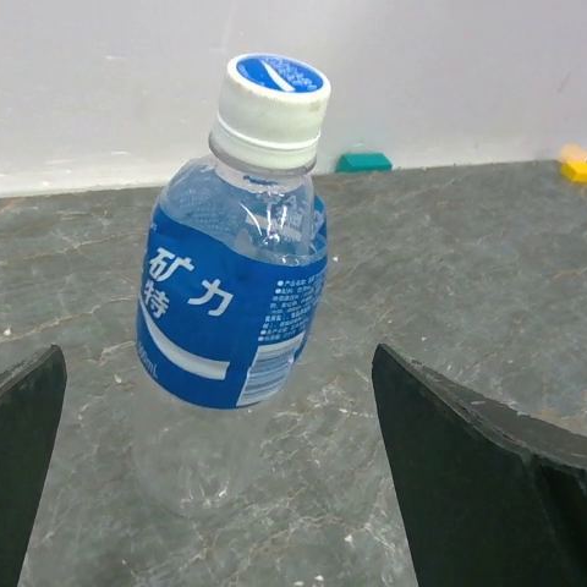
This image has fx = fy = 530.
Operator: Where does the bottle sit laterally compared with the fingertips?
Robot: Right by 0.005m
Operator: How far forward along the approach axis does the cap sit relative to the gripper's fingertips?
Robot: 0.043m
Operator: Looking down from my wrist, is the cap off to my left?
Robot: Nope
Operator: How much further along its pointing direction must the tool tip go to reach the level of the bottle?
Robot: 0.027m
